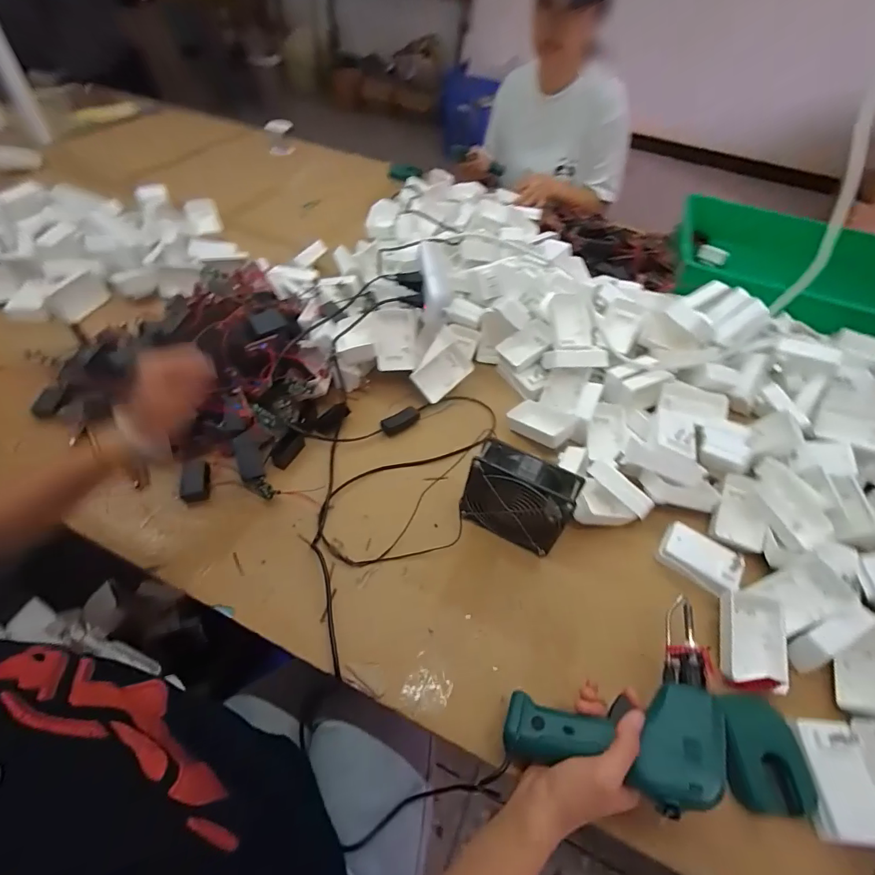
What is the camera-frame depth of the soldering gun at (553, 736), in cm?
38.5
